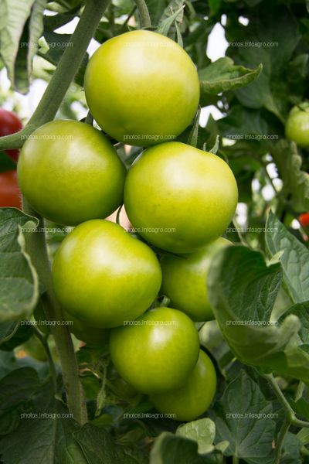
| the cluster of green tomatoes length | 8.8 in |
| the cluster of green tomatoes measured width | 4.7 in |
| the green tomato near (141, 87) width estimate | 2.7 in |
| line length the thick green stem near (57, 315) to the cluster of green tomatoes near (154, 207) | 4.5 in |
